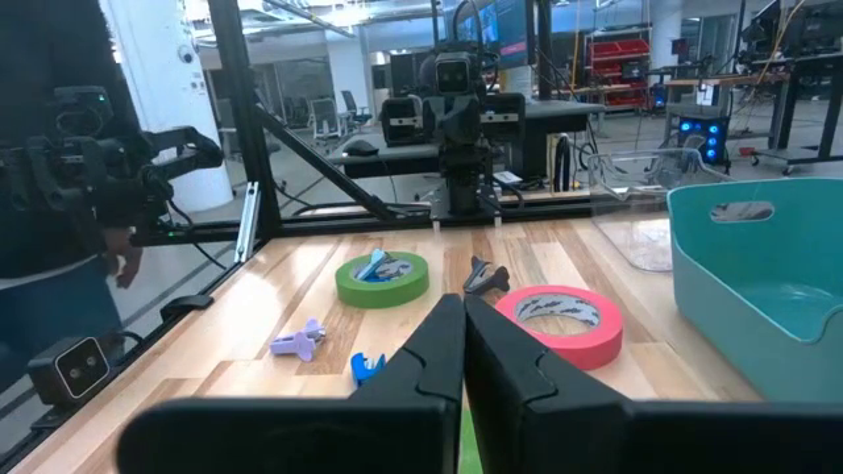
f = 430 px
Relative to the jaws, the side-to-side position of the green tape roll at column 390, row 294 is 49 millimetres left.
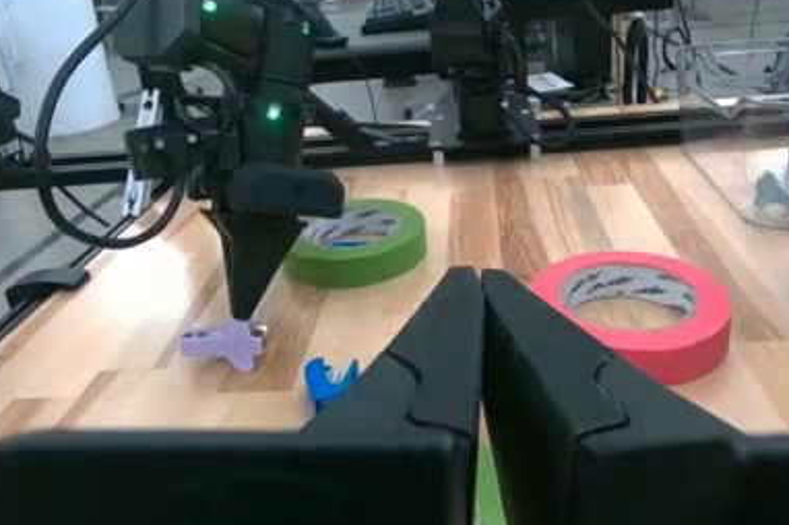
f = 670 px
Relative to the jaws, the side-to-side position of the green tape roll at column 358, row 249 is 57 millimetres left.
